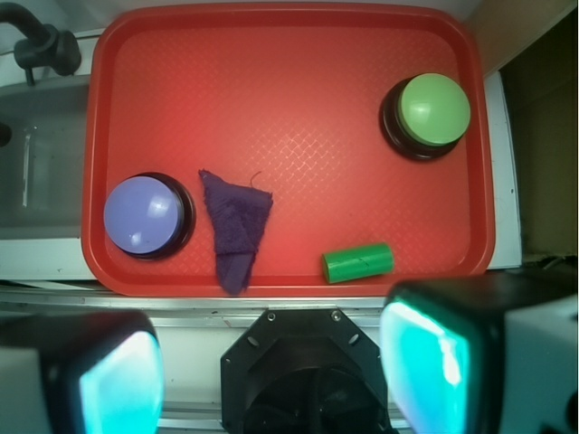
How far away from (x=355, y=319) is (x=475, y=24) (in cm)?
34.0

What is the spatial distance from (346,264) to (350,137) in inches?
5.09

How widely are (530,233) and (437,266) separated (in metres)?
0.12

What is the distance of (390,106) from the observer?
0.29m

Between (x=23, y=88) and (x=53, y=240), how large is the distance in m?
0.18

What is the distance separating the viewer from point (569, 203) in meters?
0.27

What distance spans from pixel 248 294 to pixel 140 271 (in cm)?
11.0

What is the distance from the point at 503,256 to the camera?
30.7cm

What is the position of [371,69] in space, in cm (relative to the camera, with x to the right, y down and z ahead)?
(10.2, -16.2, 30.9)

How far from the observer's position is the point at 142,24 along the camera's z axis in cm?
30.0

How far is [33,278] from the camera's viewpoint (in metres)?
0.30

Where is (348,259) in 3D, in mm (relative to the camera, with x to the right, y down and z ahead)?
(68, 36, 275)

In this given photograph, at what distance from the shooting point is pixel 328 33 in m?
0.31

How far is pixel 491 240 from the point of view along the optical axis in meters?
0.29

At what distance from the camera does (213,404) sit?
0.28 metres

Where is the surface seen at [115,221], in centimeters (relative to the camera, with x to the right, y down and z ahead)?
(-14.3, 0.0, 26.2)

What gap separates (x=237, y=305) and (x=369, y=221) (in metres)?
0.15

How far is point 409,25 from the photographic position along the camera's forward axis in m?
0.31
